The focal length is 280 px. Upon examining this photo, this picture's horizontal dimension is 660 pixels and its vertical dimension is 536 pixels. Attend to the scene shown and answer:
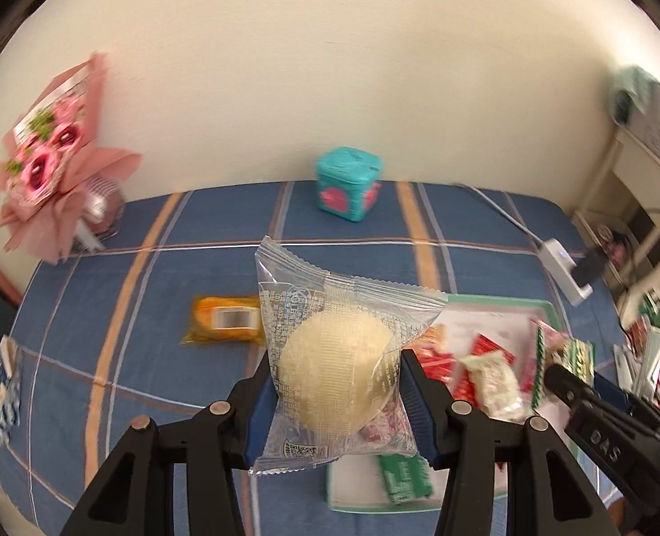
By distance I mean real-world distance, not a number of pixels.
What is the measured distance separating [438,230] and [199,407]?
399 mm

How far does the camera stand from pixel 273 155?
17.21 inches

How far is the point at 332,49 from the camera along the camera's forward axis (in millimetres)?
302

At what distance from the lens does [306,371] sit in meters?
0.090

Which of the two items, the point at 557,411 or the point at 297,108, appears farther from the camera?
the point at 297,108

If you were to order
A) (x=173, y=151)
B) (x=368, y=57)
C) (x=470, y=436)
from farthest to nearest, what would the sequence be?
(x=173, y=151)
(x=368, y=57)
(x=470, y=436)

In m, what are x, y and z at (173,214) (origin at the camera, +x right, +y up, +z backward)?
(-0.281, 0.099, -0.430)

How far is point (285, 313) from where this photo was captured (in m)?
0.101

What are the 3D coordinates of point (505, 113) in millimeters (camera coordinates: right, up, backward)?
(302, 277, -353)

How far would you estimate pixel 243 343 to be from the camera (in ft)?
0.956

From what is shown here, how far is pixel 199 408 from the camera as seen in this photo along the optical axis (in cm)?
24.3

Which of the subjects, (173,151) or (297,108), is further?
(173,151)

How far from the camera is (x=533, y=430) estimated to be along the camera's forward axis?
0.173ft

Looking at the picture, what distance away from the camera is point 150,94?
0.315 metres

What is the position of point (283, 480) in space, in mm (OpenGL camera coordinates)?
(-47, -201, -202)

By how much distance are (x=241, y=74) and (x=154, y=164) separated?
24.1 cm

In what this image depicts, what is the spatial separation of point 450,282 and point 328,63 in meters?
0.355

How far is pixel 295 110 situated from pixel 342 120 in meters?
0.075

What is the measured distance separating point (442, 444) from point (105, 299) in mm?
465

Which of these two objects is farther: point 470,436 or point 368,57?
point 368,57

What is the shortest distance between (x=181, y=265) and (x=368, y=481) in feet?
1.185

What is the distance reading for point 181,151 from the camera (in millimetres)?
411

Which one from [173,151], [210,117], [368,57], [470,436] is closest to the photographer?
[470,436]
